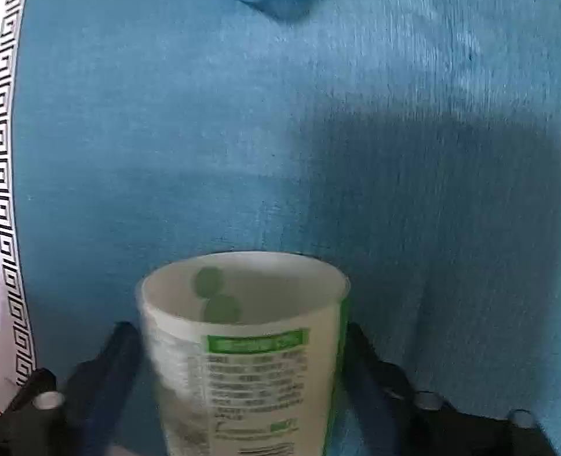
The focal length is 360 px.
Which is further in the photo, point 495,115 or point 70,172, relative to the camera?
point 70,172

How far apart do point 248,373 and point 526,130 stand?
4.37 inches

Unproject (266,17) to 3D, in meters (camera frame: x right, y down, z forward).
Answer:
(-0.003, -0.073, 0.108)

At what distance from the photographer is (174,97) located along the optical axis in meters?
0.124

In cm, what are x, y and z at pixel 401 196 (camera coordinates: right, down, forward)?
(3.9, -1.0, 11.0)

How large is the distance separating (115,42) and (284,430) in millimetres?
157

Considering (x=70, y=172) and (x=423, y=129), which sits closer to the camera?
(x=423, y=129)

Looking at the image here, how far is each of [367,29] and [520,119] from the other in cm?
5.8

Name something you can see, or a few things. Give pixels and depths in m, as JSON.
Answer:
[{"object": "pale printed label", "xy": [252, 383], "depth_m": 0.079}]

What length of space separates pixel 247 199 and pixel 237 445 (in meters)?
0.080

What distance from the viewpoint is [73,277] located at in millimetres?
158

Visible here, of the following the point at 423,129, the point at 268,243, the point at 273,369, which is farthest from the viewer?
the point at 268,243

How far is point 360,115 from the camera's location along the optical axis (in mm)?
108

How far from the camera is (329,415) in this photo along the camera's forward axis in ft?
0.320

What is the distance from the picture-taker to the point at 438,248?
0.110m

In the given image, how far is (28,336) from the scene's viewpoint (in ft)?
0.600

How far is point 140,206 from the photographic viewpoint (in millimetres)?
137

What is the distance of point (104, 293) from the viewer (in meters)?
0.153
